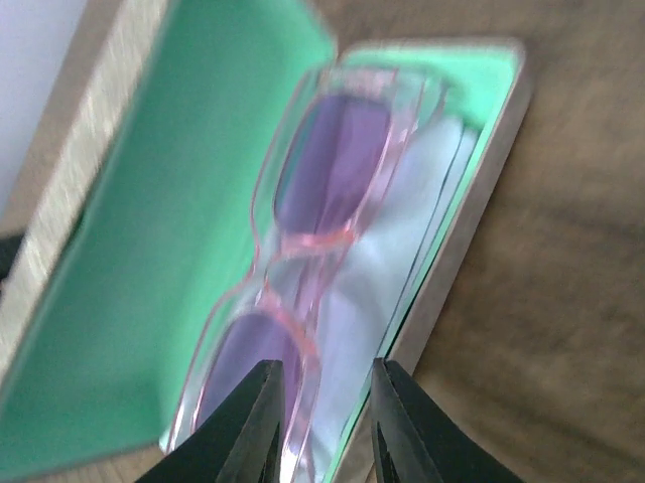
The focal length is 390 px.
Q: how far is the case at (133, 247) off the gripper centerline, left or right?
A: 59 mm left
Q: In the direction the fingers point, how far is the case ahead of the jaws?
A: 34 mm
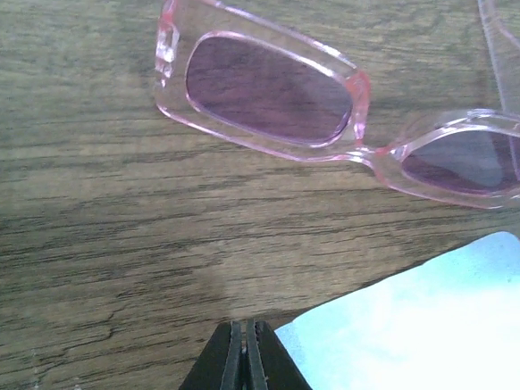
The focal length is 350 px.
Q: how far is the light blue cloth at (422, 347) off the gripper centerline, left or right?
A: 64 mm right
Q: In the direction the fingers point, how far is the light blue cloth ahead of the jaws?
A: 21 mm
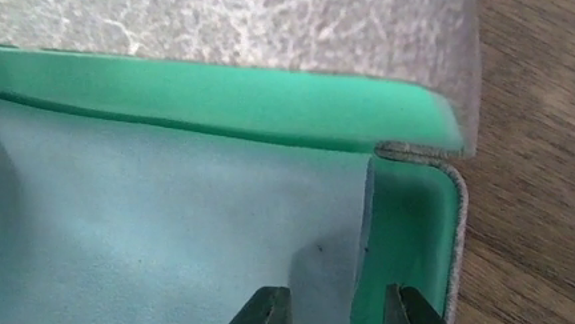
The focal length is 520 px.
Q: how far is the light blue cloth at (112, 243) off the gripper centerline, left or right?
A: 51 mm left
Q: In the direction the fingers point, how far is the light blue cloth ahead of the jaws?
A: 24 mm
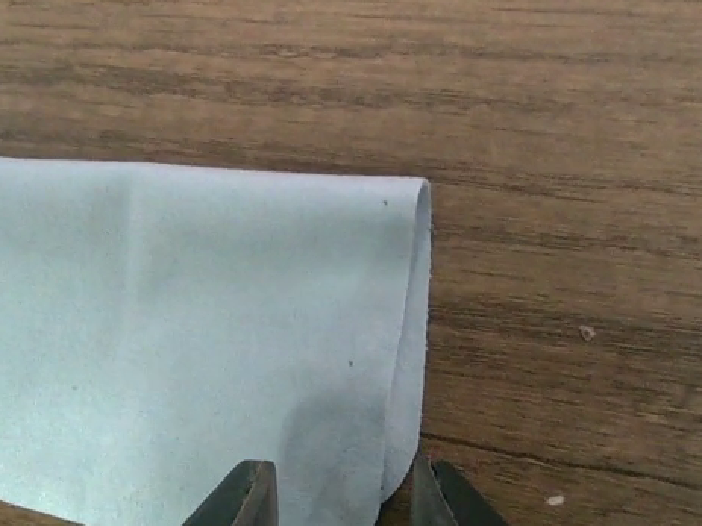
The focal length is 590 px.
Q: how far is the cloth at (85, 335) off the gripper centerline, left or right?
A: 50 mm left
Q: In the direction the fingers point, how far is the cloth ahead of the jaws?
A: 26 mm
